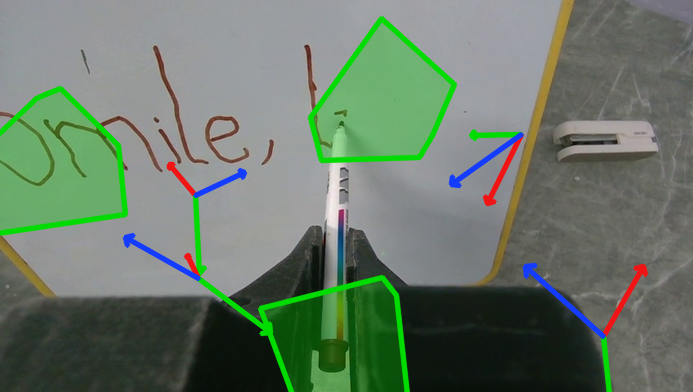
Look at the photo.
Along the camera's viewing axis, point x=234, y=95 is 189 mm out.
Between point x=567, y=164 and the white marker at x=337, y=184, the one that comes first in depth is the white marker at x=337, y=184.
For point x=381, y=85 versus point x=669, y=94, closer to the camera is point x=381, y=85.
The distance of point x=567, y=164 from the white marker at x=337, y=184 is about 335 mm.
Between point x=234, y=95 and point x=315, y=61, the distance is 46 mm.
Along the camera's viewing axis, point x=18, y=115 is 181 mm out.
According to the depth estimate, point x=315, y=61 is 184 mm from the camera.
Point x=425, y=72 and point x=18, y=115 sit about 214 mm from each other.
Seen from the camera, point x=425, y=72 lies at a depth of 193 mm.
